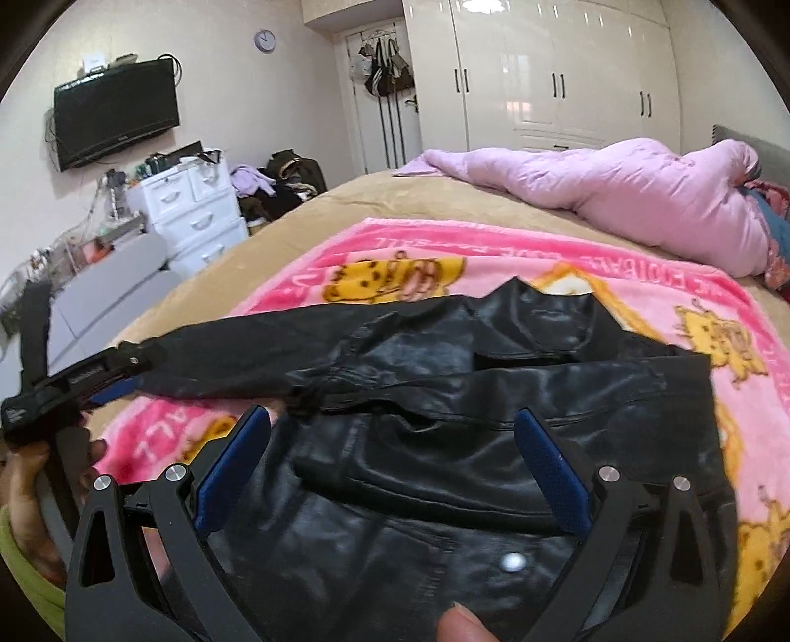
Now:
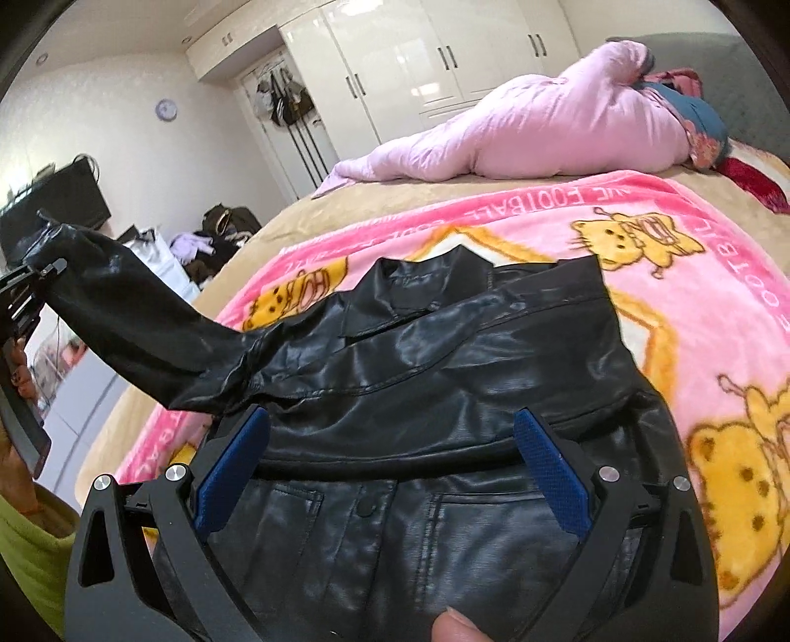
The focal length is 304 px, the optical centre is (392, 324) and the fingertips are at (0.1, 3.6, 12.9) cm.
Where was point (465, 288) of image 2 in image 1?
[603, 344]
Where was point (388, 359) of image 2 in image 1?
[539, 401]
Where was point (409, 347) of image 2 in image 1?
[558, 394]
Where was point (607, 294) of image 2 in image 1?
[712, 394]
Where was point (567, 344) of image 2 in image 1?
[685, 433]
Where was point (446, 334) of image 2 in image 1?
[595, 392]
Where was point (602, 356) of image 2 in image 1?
[706, 450]
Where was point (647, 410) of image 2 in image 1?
[725, 502]
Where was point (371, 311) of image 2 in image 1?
[508, 335]
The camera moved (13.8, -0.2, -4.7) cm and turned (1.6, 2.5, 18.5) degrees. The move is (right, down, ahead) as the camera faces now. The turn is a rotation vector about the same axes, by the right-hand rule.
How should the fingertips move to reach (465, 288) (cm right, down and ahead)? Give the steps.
In image 1: (603, 344)
Lens distortion: too large to triangulate
Depth by eye ≈ 34.0 cm
Right of the camera ≈ 8.4 cm
Down from the camera ≈ -4.2 cm
Offset = (right, down, depth) − fingertips = (8.4, -4.2, 34.0) − (0.1, 3.6, 12.9) = (8.3, -7.8, 21.1) cm
Between the fingers? no
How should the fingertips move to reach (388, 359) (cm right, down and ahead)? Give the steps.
In image 1: (539, 401)
Lens distortion: too large to triangulate
Depth by eye ≈ 28.8 cm
Right of the camera = (x − centre x) × depth ÷ focal length = (388 − 392) × 28.8 ÷ 304 = -0.4 cm
Down from the camera = (y − centre y) × depth ÷ focal length = (359 − 324) × 28.8 ÷ 304 = 3.3 cm
Offset = (right, down, depth) − fingertips = (-0.4, 3.3, 28.8) − (0.1, 3.6, 12.9) = (-0.5, -0.3, 15.9) cm
Between the fingers? no
